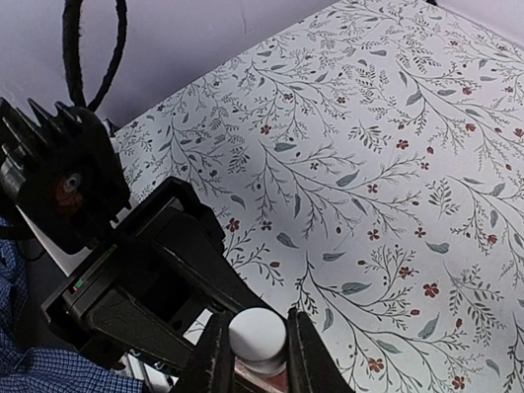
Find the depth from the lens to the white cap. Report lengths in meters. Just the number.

0.08

